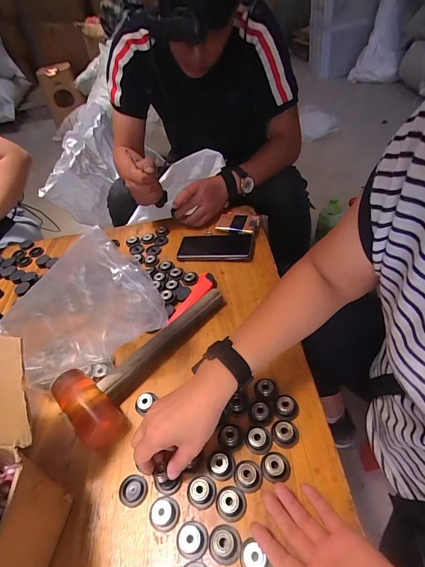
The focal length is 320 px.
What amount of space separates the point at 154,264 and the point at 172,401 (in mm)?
384

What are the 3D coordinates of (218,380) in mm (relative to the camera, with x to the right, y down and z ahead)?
(6, 109, 363)

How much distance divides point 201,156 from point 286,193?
0.30m

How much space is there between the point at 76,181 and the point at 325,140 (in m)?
1.96

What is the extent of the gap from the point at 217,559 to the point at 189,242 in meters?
0.54

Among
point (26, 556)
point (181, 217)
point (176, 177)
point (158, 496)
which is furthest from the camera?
point (176, 177)

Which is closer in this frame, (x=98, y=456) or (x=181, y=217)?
(x=98, y=456)

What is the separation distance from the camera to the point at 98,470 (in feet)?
1.38

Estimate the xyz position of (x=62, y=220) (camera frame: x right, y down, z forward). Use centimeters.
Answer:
(-65.0, -27.3, 140.5)

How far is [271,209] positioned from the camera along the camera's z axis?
922 millimetres

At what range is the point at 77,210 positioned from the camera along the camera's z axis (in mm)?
1167

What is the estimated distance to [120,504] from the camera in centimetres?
38.5

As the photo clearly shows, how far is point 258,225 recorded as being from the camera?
0.73m

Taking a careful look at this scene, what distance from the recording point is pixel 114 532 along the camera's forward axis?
1.207ft

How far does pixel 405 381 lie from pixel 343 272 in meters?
0.12

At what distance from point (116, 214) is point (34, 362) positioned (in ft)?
2.11

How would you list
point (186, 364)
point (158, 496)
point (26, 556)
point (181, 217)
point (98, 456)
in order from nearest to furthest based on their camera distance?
point (26, 556) → point (158, 496) → point (98, 456) → point (186, 364) → point (181, 217)

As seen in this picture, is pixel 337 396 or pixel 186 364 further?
pixel 337 396

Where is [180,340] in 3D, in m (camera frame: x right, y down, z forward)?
(-0.053, 0.094, 0.535)

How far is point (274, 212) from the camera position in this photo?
3.061ft

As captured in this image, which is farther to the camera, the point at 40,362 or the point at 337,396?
the point at 337,396

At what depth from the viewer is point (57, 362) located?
0.55 m

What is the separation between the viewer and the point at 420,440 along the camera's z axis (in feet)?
1.28
